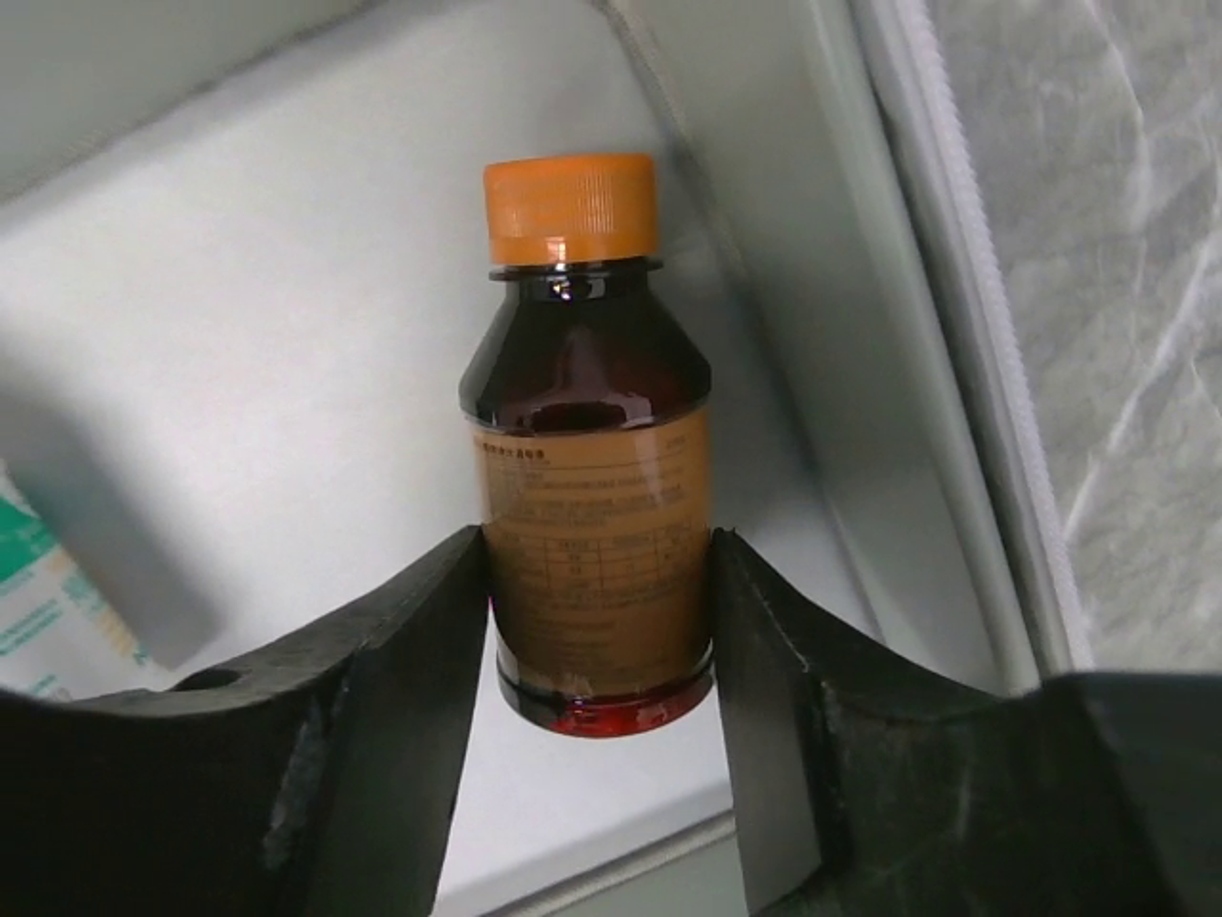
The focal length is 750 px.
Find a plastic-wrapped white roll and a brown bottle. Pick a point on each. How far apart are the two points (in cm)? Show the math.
Plastic-wrapped white roll: at (65, 644), depth ≈ 13.5 cm
Brown bottle: at (583, 390), depth ≈ 11.8 cm
Difference in the image plane ≈ 10.5 cm
Depth difference = 13.5 - 11.8 = 1.7 cm
Distance = √(difference in the image plane² + depth difference²) = √(10.5² + 1.7²) = 10.6 cm
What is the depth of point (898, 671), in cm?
7.9
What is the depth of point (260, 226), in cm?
14.8
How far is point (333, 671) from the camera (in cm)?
7.7
